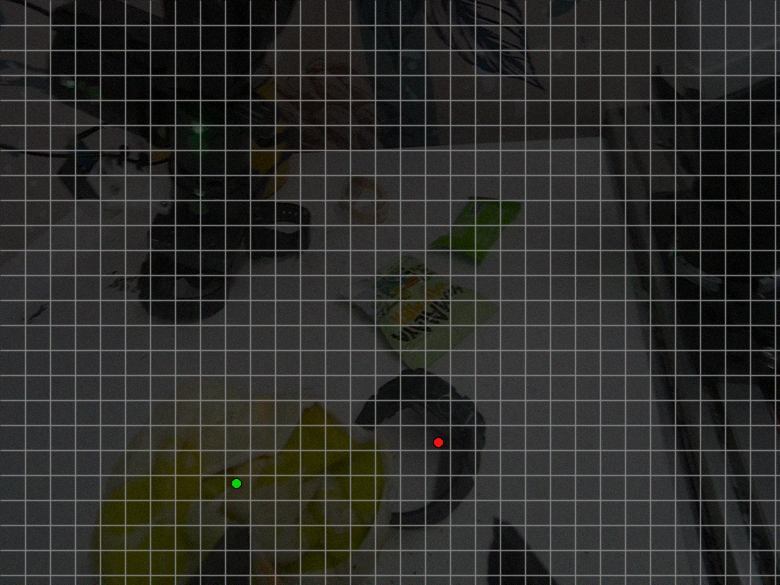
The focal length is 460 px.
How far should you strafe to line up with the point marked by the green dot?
left 2.3 inches
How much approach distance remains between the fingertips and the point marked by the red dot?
~6.0 inches
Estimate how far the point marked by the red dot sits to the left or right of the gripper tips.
right 1.8 inches
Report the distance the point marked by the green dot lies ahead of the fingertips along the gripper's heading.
~3.4 inches
